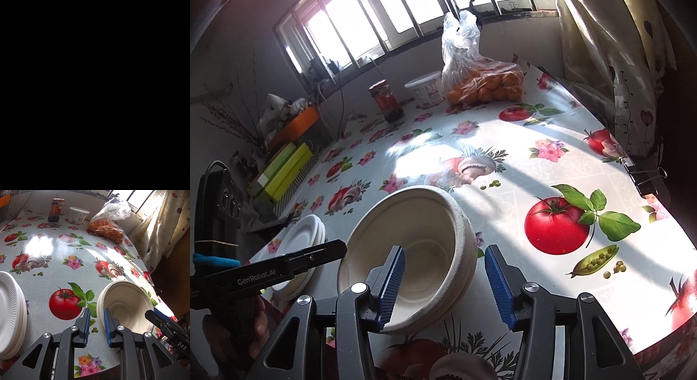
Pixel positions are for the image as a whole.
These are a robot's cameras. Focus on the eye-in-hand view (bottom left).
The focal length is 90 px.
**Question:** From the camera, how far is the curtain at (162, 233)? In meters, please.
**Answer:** It's about 0.431 m away.

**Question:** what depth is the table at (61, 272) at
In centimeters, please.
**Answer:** I'd estimate 21.0 cm.

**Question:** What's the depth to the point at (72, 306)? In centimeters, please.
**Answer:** Around 17.5 cm.

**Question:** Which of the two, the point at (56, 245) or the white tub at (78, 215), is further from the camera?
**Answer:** The white tub at (78, 215), it's more distant.

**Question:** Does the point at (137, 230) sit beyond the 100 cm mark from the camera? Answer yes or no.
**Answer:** no

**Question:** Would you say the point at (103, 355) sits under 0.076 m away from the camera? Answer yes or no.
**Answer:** no

